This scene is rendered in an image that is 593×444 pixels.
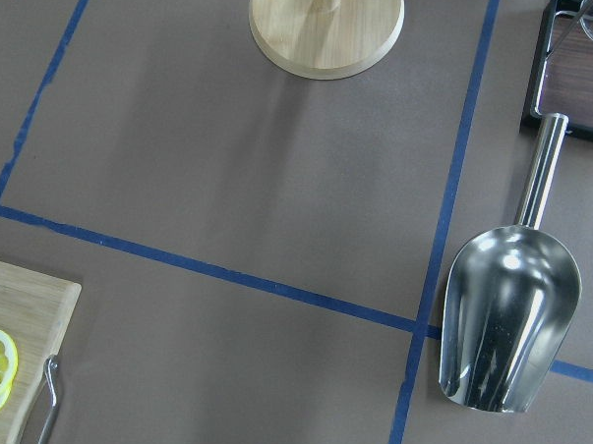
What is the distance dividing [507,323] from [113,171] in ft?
1.188

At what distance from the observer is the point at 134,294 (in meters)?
0.394

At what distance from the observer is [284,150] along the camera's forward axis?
16.47 inches

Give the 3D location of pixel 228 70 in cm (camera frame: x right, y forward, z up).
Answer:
(-6.6, 43.9, 14.7)

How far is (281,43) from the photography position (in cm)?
43.1

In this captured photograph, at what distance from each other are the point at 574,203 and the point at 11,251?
1.644 ft

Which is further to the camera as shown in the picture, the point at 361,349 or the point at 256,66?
the point at 256,66

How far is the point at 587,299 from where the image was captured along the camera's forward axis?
14.93 inches

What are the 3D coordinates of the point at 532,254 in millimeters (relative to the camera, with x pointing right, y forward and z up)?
(182, 352, -25)

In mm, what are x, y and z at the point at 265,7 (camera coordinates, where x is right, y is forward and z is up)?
(-31, 440, 209)

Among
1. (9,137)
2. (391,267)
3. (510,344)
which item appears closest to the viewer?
(510,344)

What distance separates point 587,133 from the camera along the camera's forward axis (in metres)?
0.400

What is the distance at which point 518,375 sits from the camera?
1.135ft

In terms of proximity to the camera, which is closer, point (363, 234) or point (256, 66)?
point (363, 234)

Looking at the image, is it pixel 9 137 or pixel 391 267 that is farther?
pixel 9 137

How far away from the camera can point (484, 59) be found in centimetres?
43.1

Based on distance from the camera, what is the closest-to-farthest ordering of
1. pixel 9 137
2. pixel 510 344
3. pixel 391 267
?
pixel 510 344 → pixel 391 267 → pixel 9 137

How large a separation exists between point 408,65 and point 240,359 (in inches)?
12.19

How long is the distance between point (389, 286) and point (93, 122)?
1.031 ft

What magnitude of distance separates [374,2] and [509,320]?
1.028 feet

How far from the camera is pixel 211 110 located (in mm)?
430

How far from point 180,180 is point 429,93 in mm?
245

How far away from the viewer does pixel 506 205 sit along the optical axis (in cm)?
39.9
